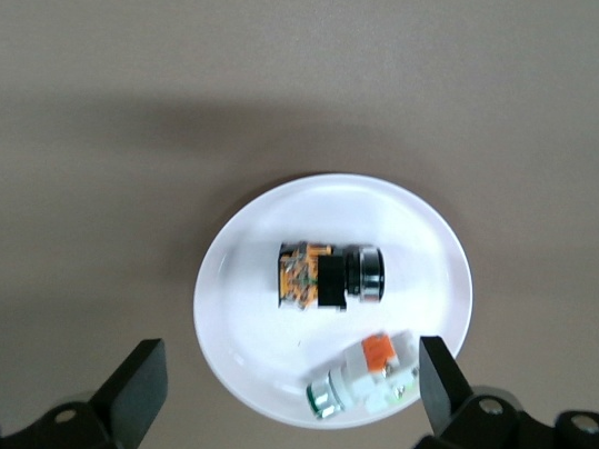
Prompt: Please say distance from gripper finger tip until the orange switch located at (328, 277).
A: 0.060 m B: 0.106 m
Response: B

